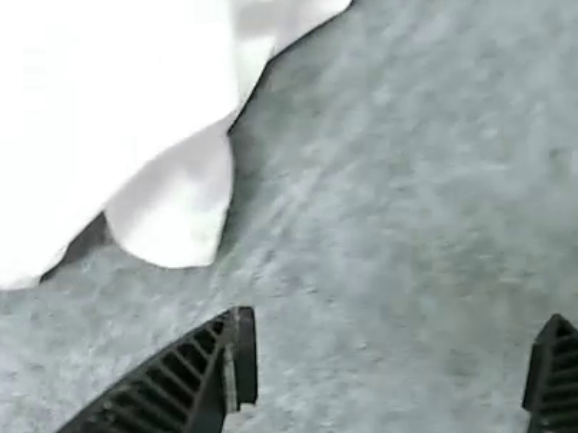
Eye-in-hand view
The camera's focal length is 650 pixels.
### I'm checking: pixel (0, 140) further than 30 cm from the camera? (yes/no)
no

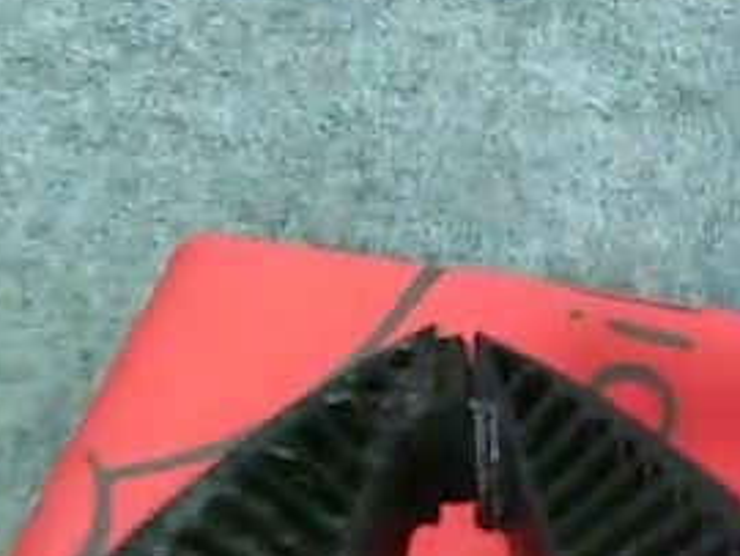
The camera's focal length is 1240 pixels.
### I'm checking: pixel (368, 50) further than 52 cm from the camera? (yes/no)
no

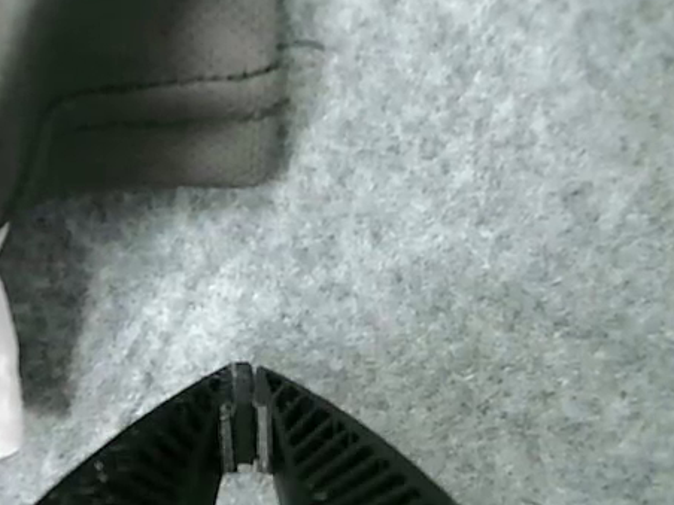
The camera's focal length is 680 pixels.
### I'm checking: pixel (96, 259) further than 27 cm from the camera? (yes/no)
no

